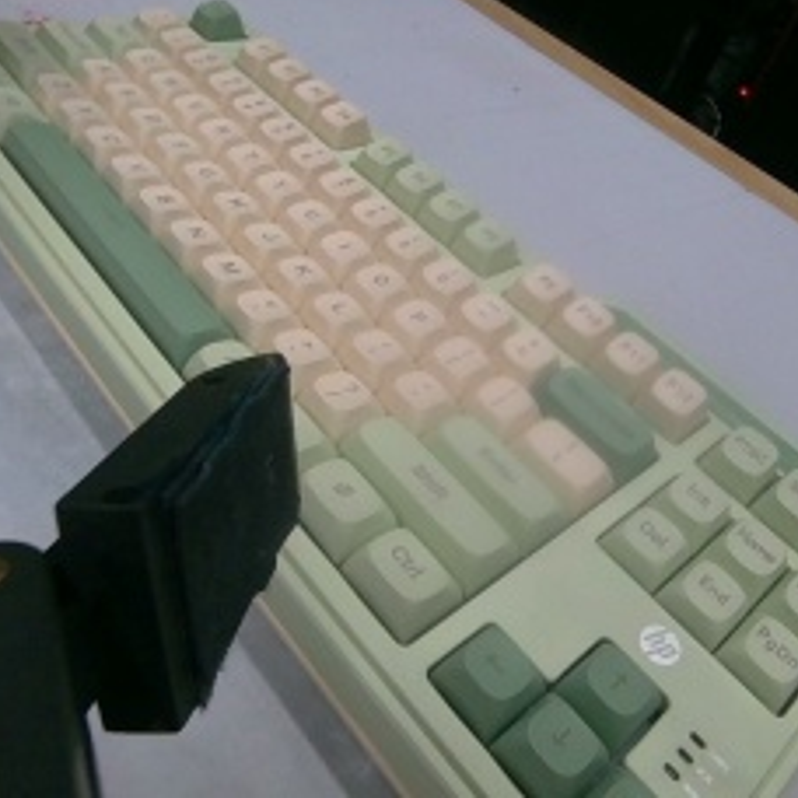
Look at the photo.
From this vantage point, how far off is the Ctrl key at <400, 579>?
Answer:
Around 0.164 metres.
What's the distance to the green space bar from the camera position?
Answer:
Around 0.201 metres.
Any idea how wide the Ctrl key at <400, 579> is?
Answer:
Around 0.022 metres.
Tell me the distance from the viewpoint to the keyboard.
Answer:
Around 0.177 metres.
